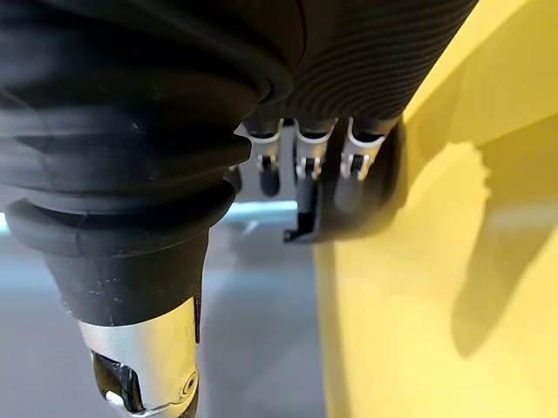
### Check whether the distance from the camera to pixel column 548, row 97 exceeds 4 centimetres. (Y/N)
Y.

